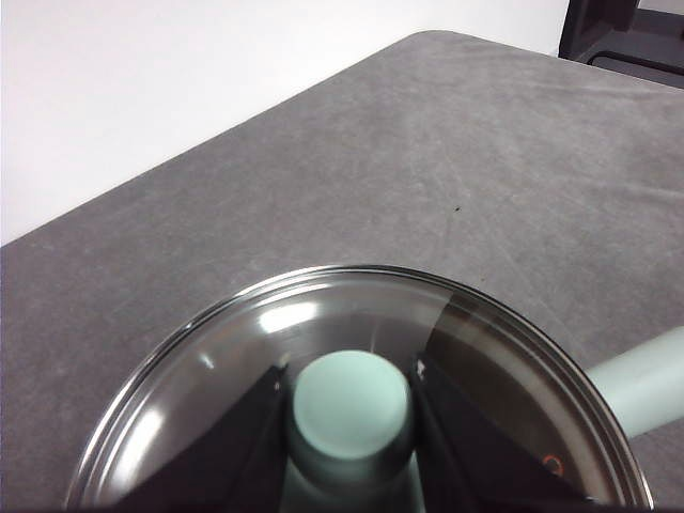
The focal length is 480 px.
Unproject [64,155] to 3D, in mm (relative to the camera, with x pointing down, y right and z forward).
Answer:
(-92, -259, 442)

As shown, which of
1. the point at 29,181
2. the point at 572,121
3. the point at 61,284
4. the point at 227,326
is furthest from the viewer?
the point at 572,121

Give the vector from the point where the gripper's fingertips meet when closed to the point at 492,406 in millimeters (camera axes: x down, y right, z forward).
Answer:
(25, 51, 55)

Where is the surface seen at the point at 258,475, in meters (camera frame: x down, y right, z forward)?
(0.040, -0.017, 0.090)

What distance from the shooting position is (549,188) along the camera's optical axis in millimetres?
463

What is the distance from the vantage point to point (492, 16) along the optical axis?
0.922 meters

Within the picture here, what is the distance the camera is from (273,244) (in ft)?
1.381

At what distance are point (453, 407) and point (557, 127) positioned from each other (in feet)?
1.720

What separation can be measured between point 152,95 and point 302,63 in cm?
20.6

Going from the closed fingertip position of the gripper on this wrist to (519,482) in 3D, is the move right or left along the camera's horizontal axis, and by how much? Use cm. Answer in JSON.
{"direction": "right", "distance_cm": 2.3}

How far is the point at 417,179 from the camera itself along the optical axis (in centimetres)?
48.2

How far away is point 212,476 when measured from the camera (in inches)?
2.90

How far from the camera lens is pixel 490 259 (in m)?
0.400

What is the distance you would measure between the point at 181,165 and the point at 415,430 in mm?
471

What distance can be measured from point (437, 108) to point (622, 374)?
45.5 cm

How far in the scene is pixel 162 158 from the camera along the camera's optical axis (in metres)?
0.519

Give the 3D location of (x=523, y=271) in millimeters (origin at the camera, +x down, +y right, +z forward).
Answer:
(12, 138, 387)

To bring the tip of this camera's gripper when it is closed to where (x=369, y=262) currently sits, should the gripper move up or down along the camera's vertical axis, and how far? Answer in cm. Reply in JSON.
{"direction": "up", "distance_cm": 2.5}

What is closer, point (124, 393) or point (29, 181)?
point (124, 393)

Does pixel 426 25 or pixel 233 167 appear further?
pixel 426 25

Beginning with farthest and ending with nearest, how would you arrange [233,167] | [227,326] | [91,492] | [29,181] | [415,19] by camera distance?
[415,19] → [233,167] → [29,181] → [227,326] → [91,492]

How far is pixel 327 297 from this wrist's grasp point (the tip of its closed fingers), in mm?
78

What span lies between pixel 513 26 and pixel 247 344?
1.037m

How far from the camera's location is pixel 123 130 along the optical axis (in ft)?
1.553

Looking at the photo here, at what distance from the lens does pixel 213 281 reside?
0.391m

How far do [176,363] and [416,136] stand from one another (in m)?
0.426

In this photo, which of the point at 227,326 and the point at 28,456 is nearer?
the point at 227,326
